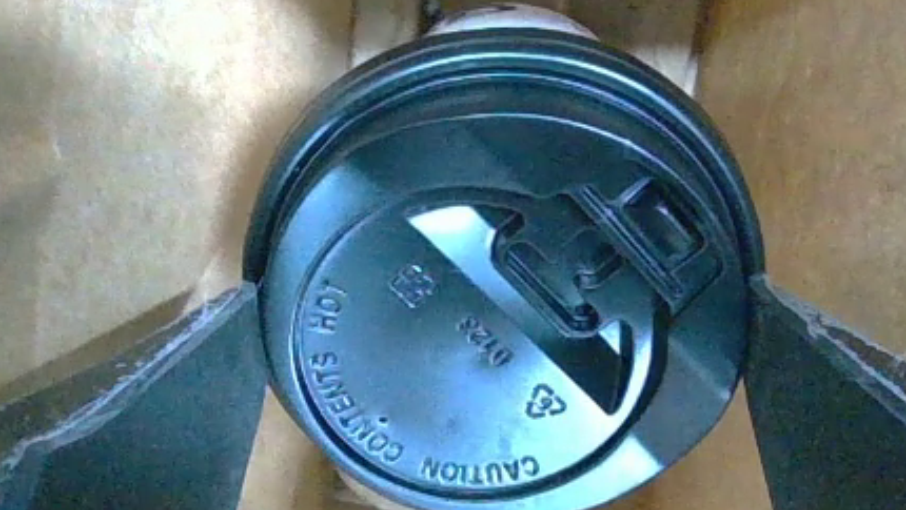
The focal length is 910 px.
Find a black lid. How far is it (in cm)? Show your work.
Pixel: (506, 253)
Opposite edges: (266, 337), (751, 209)
Apparent size = sqrt((751 - 266)^2 + (337 - 209)^2) = 502 px
Actual size ≈ 7.7 cm
Depth = focal length * actual size / apparent size = 910 * 7.7 / 502 = 14.0 cm
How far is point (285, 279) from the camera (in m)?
0.137
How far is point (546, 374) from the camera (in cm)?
14.0
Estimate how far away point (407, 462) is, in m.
0.143
